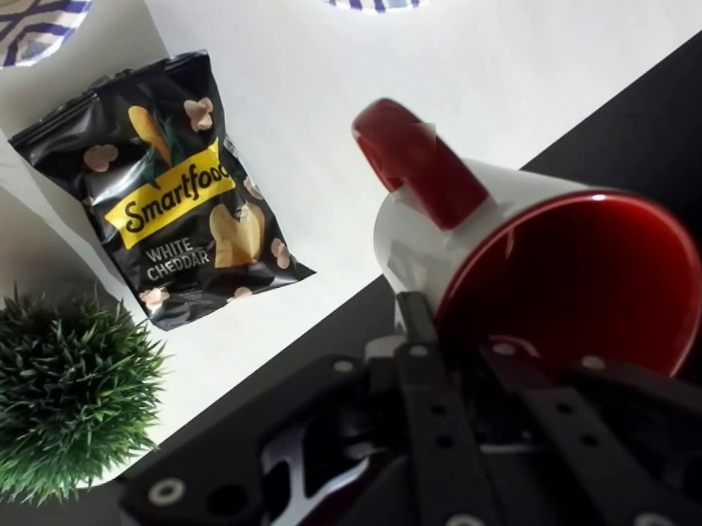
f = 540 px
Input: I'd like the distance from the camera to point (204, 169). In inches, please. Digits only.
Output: 12.6
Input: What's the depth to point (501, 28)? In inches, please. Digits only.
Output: 13.7
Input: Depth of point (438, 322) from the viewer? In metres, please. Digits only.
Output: 0.149
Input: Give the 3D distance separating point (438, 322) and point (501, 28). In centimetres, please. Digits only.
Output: 27.1
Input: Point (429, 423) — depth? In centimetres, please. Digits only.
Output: 9.4
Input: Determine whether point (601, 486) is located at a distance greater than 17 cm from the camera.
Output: no
